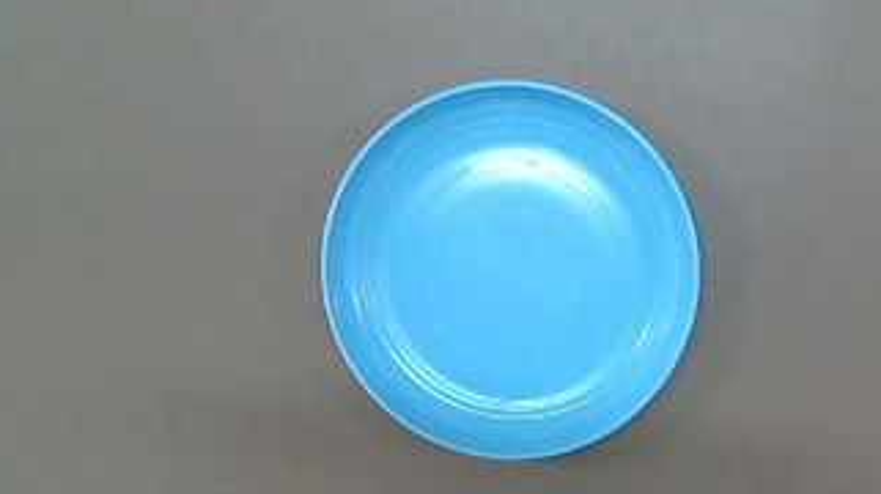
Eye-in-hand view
I'd like the distance from the camera to the blue plate at column 511, row 237.
approximately 57.1 centimeters
What does the blue plate at column 511, row 237 measure across?
approximately 19.7 centimeters
